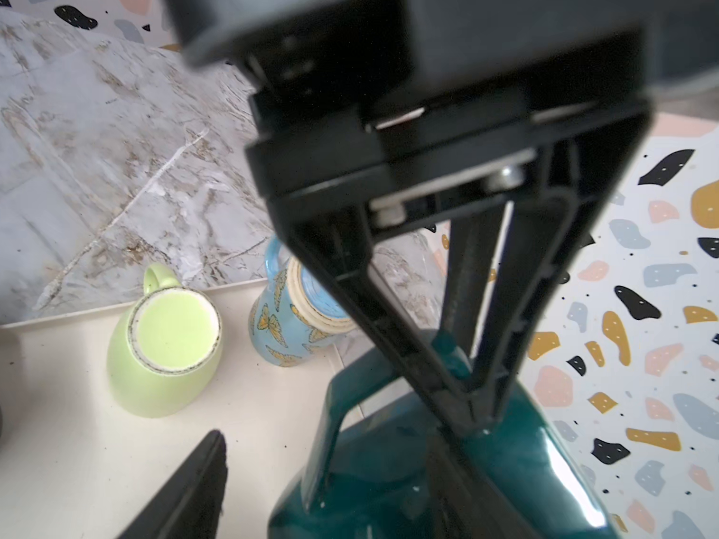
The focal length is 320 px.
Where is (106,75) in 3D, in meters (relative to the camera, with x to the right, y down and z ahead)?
(-0.329, -0.236, 0.379)

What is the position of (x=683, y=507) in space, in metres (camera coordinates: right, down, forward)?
(0.392, 0.272, 0.441)

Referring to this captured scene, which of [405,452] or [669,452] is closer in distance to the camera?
[405,452]

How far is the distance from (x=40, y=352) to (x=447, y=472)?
1.023 feet

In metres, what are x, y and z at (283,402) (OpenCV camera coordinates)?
(-0.080, 0.128, 0.326)

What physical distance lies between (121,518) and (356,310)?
283 mm

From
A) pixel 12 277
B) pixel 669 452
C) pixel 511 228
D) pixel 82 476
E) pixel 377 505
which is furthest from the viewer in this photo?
pixel 669 452

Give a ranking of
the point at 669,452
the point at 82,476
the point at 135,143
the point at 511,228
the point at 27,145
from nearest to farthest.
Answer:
1. the point at 511,228
2. the point at 82,476
3. the point at 27,145
4. the point at 135,143
5. the point at 669,452

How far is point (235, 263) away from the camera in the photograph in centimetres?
36.7

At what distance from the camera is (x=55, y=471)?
210 millimetres

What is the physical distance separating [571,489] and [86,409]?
309 mm

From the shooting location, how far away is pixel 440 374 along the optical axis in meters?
0.083

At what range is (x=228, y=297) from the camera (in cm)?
34.0

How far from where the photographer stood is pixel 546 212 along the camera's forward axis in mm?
68

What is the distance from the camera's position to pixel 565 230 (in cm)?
6.6

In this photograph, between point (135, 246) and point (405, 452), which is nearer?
point (405, 452)

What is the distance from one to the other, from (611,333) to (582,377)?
0.074 m

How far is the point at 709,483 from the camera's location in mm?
423

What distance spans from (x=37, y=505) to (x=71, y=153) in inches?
11.95

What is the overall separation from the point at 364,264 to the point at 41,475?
0.298m

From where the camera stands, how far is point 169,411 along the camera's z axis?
24.4 cm

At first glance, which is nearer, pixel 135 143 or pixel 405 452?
pixel 405 452

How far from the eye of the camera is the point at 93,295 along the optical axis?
0.270 metres
